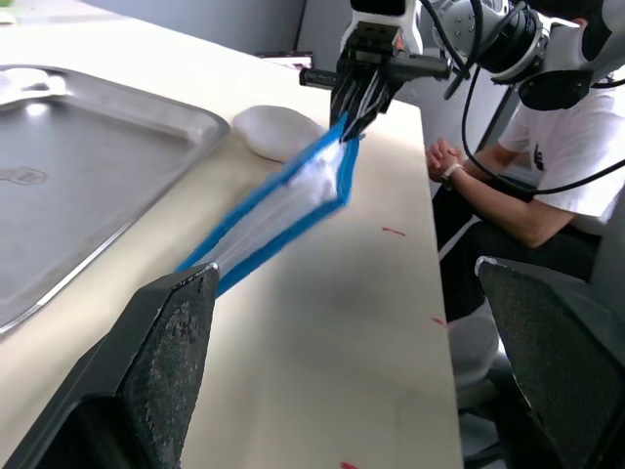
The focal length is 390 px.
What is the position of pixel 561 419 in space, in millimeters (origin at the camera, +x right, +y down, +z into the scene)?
(45, 34, 69)

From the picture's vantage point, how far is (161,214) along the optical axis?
26.1cm

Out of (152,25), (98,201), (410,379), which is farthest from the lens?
(152,25)

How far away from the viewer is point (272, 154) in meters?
0.35

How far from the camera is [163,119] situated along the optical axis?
376 millimetres

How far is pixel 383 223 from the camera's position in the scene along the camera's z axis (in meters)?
0.33

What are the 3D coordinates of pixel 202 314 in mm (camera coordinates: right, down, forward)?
(-25, 18, 88)

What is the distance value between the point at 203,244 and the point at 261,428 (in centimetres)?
9.5

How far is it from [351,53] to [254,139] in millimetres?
115

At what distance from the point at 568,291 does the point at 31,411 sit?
0.18 meters

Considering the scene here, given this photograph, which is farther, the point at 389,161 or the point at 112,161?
the point at 389,161

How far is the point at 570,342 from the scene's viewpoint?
0.219 feet

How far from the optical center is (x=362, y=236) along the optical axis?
0.996ft

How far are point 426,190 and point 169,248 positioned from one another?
27.2 centimetres

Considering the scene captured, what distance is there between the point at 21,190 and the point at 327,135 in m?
0.20

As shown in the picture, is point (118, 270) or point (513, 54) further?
point (513, 54)

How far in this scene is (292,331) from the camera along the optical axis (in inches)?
8.28

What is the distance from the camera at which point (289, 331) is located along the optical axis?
21.0 cm

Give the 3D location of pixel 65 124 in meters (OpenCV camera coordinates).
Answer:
(-0.221, -0.098, 0.340)

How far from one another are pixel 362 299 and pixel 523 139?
1.02 m

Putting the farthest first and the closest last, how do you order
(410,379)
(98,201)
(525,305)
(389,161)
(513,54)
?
(389,161) → (513,54) → (98,201) → (410,379) → (525,305)

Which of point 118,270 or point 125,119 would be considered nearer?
point 118,270

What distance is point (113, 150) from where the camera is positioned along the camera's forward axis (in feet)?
1.04
